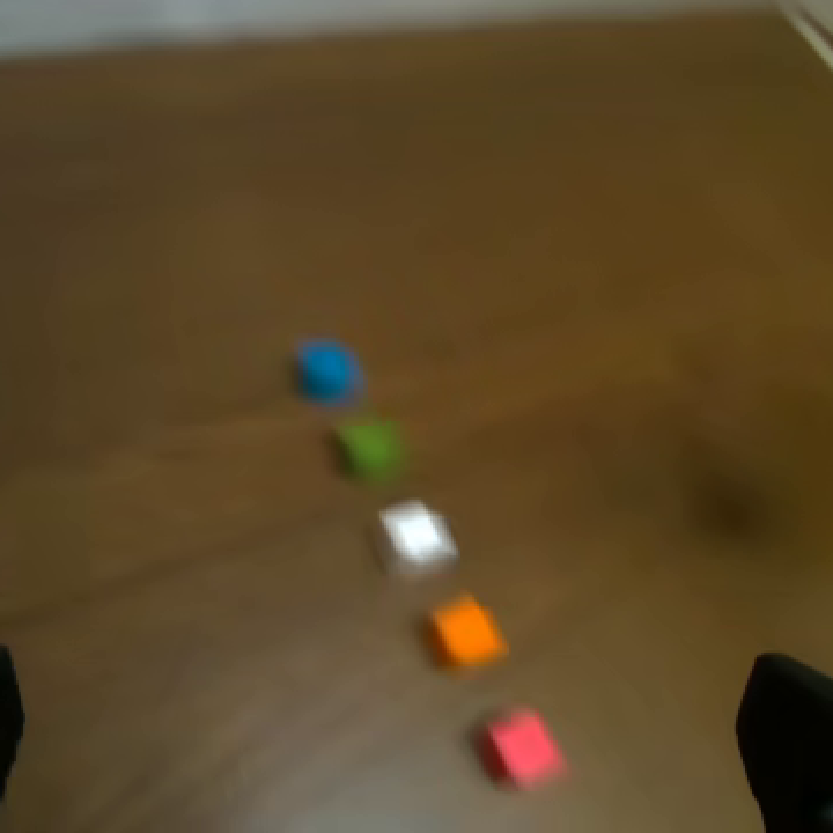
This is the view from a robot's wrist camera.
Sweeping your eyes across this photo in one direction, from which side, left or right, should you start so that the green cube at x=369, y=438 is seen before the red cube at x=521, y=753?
left
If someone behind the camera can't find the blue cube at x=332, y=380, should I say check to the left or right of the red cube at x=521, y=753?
left
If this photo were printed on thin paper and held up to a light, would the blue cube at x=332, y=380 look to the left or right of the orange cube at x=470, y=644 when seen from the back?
right
